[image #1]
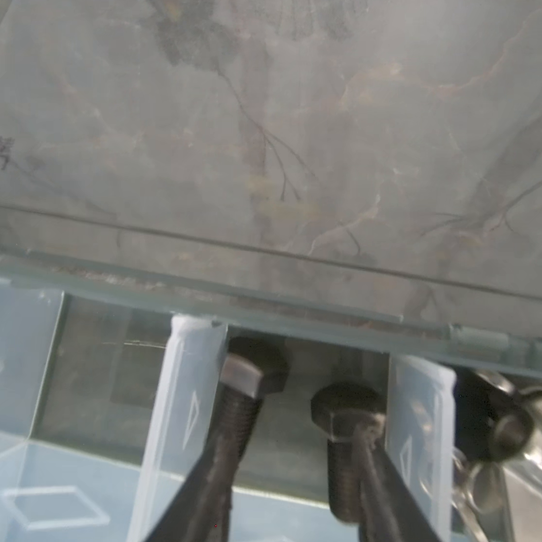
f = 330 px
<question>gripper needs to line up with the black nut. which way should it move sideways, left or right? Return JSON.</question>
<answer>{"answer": "left"}</answer>
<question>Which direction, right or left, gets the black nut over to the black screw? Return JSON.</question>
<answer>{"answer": "right"}</answer>
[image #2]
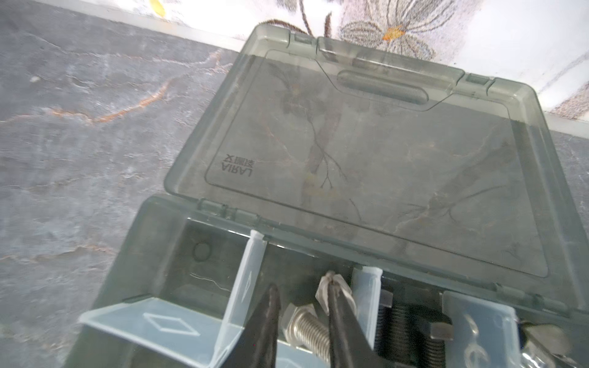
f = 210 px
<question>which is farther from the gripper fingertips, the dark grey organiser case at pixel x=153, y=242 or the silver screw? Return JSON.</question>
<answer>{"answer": "dark grey organiser case"}</answer>
